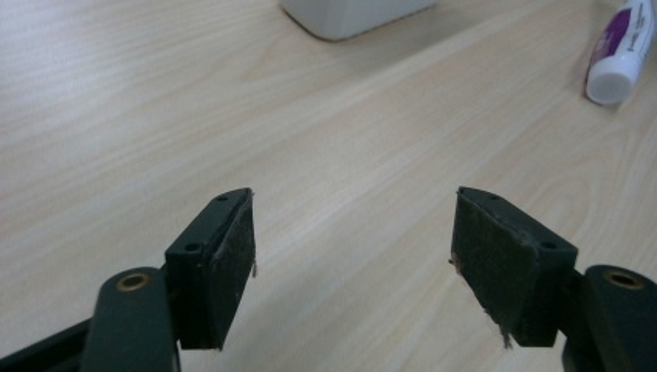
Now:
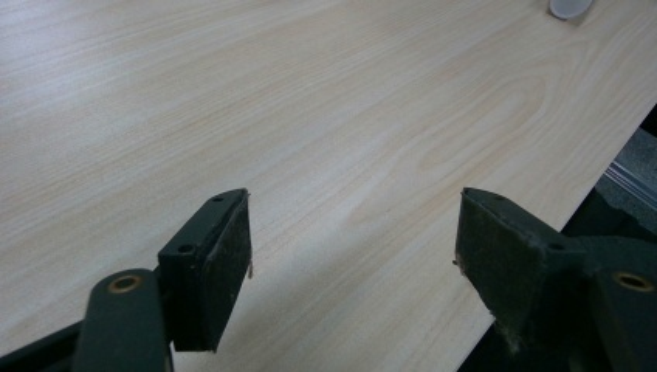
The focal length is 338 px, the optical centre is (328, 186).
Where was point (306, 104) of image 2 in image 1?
[348, 227]
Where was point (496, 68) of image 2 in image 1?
[538, 169]
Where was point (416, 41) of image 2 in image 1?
[455, 138]
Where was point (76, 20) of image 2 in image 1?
[108, 126]
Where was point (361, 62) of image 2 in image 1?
[402, 169]
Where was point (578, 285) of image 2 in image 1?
on the gripper
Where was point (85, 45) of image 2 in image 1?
[117, 158]
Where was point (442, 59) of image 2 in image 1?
[483, 161]
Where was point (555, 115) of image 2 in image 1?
[603, 227]
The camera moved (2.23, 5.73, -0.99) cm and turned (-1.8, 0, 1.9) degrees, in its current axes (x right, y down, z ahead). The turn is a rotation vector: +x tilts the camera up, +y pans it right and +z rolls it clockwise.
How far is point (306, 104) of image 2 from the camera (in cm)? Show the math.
In image 1: (348, 227)
Lens distortion: small
Without the rotation = (348, 227) rotated by (1.8, 0, -1.9) degrees = (349, 216)
Disparity in y = 216 - 104 = 112 px
Pixels from centre = 216 - 186 = 30 px
Depth = (focal length · move down - pixels from centre · move ahead) / disparity = (338 · 5.73 - 30 · (-0.99)) / 112 = (1936.74 - (-29.7)) / 112 = 1966.44 / 112 = 17.6 cm
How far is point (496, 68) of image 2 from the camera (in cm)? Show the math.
In image 1: (538, 169)
Lens distortion: small
Without the rotation = (538, 169) rotated by (1.8, 0, -1.9) degrees = (538, 151)
Disparity in y = 151 - 68 = 83 px
Pixels from centre = 151 - 186 = -35 px
Depth = (focal length · move down - pixels from centre · move ahead) / disparity = (338 · 5.73 - (-35) · (-0.99)) / 83 = (1936.74 - 34.65) / 83 = 1902.09 / 83 = 22.9 cm
